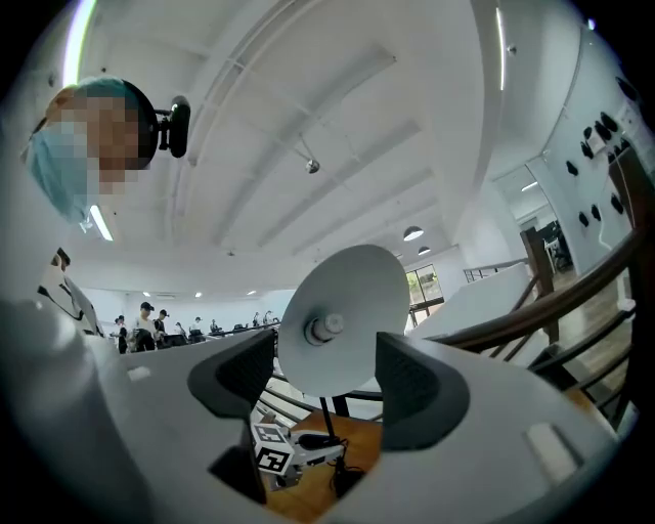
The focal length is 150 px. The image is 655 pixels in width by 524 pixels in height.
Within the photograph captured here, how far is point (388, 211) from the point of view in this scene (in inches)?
188.19

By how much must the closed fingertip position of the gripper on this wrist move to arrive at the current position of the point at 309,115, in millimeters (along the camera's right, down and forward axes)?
(-219, -2377, 1853)

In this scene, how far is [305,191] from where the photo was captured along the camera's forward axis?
364.2 cm

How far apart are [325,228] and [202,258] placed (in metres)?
4.385

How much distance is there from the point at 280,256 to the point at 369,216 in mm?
3761

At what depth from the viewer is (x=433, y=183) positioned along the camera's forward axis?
3764 millimetres

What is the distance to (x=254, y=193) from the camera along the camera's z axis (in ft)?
10.684

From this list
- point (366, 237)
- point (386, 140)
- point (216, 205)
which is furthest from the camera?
point (366, 237)

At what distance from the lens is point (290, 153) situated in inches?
101.05

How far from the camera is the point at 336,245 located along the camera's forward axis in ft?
20.641

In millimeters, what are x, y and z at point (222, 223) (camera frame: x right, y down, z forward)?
(-2817, -985, 3820)

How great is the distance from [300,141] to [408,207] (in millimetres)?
3996

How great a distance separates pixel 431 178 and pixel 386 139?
2.016 m

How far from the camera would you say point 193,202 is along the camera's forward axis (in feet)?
9.241

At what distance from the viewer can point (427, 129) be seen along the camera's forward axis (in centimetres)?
218.8

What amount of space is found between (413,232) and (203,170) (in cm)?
493.5

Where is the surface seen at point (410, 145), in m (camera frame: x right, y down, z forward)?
(1.974, -2.560, 2.764)

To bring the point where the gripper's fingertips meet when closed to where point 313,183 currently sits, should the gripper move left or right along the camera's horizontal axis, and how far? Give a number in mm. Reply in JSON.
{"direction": "left", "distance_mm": 229}

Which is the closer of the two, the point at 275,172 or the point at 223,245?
the point at 275,172

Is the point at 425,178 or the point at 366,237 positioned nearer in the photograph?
the point at 425,178

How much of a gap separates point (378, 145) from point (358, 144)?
1.498 ft

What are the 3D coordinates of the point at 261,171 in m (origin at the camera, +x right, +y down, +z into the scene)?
(-1.264, -1.783, 2.785)

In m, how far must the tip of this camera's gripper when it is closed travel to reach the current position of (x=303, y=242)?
5.725

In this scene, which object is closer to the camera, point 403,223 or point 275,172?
point 275,172

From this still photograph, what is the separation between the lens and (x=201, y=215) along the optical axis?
10.707 feet

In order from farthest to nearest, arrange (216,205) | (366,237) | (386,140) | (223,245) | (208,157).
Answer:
1. (366,237)
2. (223,245)
3. (216,205)
4. (386,140)
5. (208,157)
